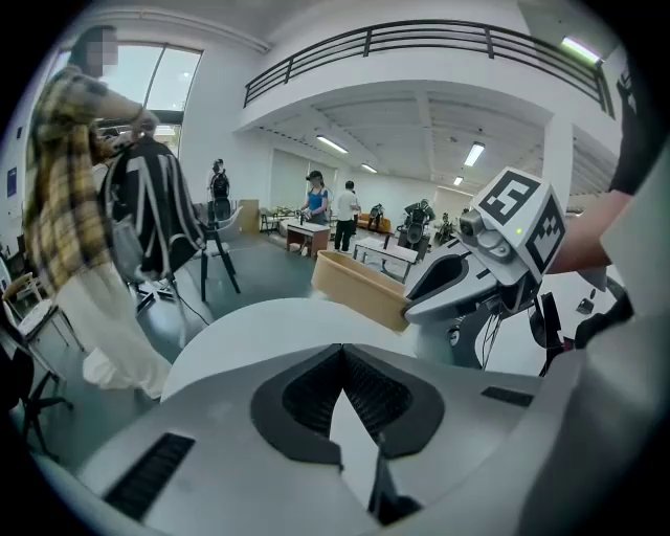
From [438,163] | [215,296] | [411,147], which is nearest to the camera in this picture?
[215,296]

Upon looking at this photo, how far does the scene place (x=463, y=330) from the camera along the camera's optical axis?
3.380ft

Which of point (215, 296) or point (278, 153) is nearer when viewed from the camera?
point (215, 296)

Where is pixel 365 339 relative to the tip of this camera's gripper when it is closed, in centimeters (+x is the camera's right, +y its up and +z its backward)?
(5.8, -11.7, -24.1)

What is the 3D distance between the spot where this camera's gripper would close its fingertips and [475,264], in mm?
145

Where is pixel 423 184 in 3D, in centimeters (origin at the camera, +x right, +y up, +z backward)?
(280.1, 271.3, -447.2)

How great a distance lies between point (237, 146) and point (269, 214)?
81.73 inches

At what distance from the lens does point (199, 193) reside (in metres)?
2.652

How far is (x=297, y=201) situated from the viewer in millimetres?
5305

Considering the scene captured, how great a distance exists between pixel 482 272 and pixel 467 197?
621.2 cm

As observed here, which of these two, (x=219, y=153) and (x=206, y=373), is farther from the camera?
(x=219, y=153)

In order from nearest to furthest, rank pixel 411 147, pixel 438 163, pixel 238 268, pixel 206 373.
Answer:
1. pixel 206 373
2. pixel 238 268
3. pixel 411 147
4. pixel 438 163

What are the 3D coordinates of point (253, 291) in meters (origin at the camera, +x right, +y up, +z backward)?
(-0.873, -0.252, -1.522)

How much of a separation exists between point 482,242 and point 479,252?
13 mm

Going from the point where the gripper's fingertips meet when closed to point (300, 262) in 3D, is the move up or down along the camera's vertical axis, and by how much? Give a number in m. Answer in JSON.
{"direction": "up", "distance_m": 0.133}

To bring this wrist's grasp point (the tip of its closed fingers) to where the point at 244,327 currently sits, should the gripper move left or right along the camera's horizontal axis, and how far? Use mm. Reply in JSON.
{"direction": "left", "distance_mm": 223}

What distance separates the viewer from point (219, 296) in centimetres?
132.0

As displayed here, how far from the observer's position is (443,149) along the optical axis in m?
2.758

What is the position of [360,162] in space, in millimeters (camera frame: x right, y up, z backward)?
(770, 3553, -4763)

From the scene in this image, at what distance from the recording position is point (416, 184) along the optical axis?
14.848 ft

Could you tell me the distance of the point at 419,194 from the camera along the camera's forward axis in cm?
456.8

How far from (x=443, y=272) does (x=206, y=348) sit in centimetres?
43.3

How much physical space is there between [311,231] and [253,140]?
3470 mm

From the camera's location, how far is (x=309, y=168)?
5.137m

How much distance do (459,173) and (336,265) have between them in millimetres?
5957

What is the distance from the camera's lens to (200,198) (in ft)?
8.898

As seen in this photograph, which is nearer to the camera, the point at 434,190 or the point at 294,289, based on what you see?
the point at 294,289
